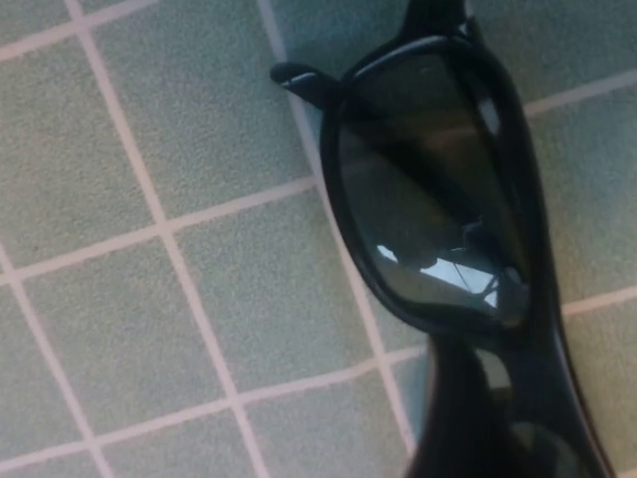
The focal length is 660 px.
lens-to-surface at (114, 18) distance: 15.6 centimeters
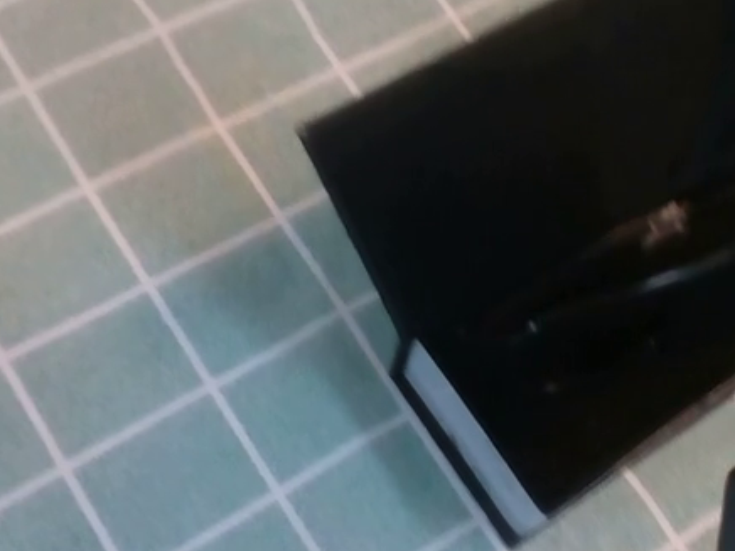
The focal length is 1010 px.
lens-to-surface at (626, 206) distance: 28.6 centimeters
